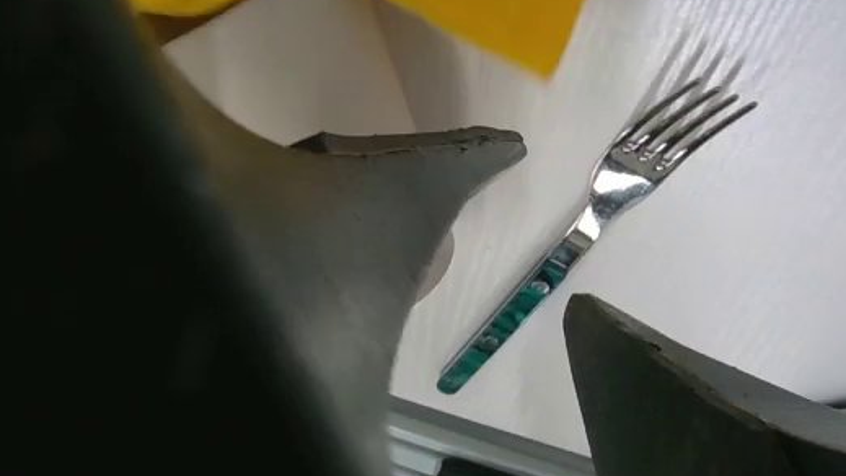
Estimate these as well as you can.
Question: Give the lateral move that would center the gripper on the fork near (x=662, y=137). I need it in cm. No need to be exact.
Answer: Right: 10 cm

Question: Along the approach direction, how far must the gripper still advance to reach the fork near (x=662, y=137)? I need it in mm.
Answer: 87 mm

